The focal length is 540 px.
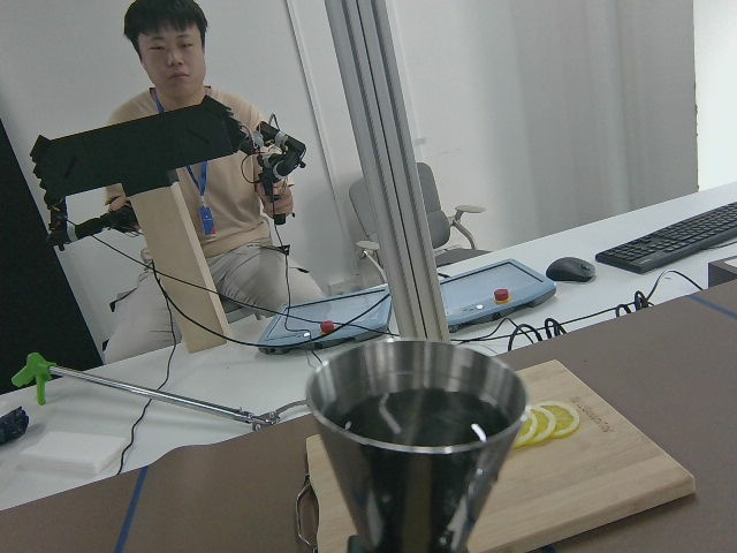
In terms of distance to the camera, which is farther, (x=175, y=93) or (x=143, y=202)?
(x=175, y=93)

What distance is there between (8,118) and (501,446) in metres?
2.61

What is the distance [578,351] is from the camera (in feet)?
2.34

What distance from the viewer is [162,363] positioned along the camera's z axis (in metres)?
1.28

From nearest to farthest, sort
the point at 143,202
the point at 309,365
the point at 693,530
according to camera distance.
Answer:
the point at 693,530
the point at 309,365
the point at 143,202

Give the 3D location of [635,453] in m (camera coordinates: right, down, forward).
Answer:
(0.248, 0.162, 0.499)

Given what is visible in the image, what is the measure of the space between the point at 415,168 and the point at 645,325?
0.39m

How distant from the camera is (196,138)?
1161mm

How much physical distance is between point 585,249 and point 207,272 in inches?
36.60

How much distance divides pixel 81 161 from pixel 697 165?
2.20 meters

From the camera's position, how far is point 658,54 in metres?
2.16

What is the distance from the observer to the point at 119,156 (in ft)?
3.75

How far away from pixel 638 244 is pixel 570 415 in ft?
2.67

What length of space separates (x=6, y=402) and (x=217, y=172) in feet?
2.80

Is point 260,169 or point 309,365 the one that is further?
point 260,169

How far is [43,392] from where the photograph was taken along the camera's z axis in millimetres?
1208

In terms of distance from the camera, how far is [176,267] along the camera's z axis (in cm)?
123.6

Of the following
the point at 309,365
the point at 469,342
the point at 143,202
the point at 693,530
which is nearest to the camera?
the point at 693,530

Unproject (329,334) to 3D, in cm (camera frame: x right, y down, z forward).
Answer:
(-8.3, 11.7, 113.1)

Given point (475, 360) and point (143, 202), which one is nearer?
point (475, 360)

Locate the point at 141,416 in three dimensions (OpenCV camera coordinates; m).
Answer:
(-0.450, 0.270, 1.056)

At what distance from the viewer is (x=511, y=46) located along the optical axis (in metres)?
2.58

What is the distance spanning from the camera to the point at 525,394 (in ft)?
0.72
